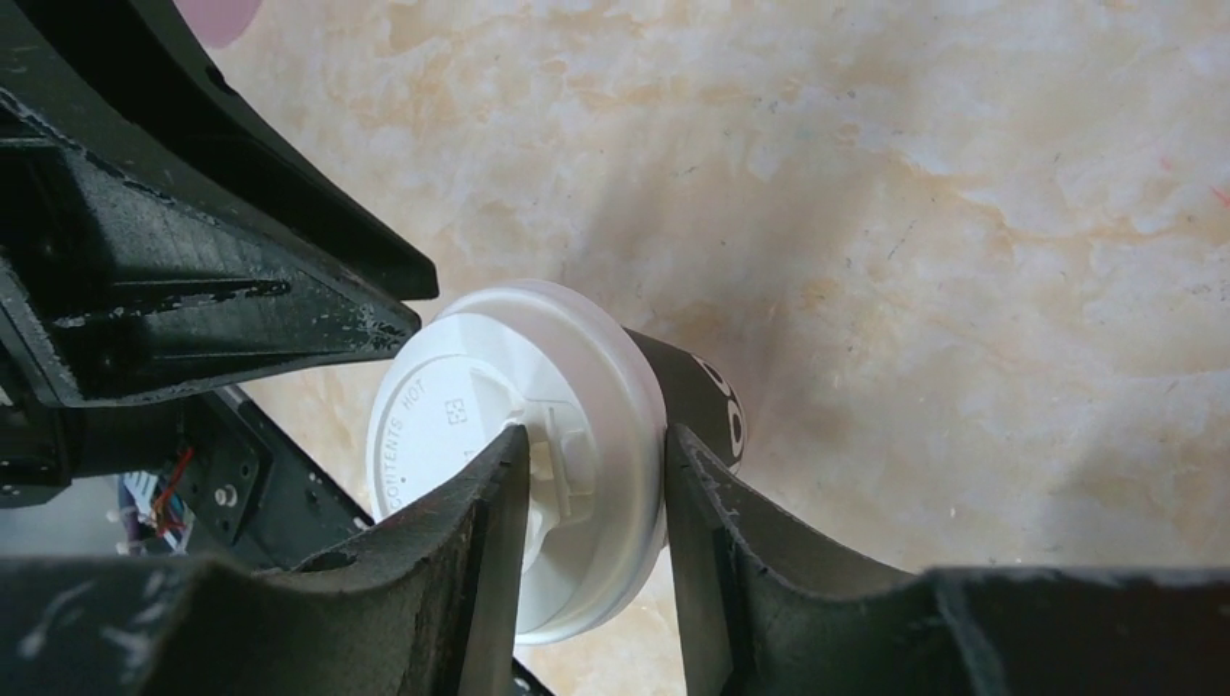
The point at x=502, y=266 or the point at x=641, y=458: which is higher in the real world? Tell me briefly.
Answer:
The point at x=641, y=458 is higher.
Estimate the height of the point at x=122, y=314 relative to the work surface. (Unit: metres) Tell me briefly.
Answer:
It's 0.164 metres up.
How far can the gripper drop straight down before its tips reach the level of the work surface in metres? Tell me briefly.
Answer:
I'd estimate 0.107 metres.
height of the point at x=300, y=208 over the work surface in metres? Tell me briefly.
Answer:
Its height is 0.124 metres.
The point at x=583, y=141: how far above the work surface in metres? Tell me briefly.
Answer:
Its height is 0.000 metres.
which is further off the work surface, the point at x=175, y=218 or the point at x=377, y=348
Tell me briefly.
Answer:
It's the point at x=175, y=218.
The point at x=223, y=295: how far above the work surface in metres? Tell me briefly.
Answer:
Its height is 0.150 metres.
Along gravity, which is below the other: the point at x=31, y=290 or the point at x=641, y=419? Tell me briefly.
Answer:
It's the point at x=641, y=419.
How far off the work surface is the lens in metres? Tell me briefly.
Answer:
The camera is at 0.236 metres.
